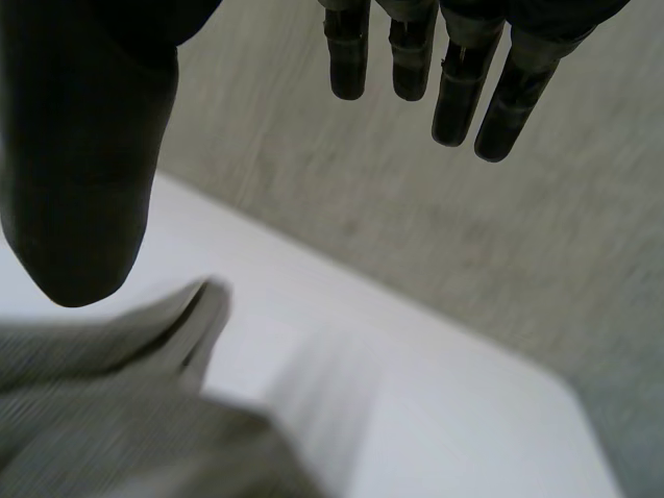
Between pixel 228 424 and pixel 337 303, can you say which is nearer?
pixel 228 424

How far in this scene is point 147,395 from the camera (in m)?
0.337

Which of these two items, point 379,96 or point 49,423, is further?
point 379,96

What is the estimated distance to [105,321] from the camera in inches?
15.52

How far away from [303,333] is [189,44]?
53.1 centimetres

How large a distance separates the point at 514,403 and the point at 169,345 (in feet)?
1.486

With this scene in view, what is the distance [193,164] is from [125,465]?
1.874 feet

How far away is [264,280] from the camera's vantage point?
1.921 ft

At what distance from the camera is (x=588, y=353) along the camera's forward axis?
2.179ft

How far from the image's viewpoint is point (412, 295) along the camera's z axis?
0.715 m

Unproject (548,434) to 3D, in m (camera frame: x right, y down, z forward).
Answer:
(0.279, 0.240, 0.528)

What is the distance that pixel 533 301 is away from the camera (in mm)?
663

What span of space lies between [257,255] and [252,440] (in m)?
0.337

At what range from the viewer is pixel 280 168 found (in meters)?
0.711

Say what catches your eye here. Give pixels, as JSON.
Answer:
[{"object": "towel", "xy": [125, 417]}]

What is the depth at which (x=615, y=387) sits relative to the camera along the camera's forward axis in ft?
2.192

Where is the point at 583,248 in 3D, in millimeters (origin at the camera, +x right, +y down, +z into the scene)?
(380, -1, 620)

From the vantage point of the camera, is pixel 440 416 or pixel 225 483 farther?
pixel 440 416
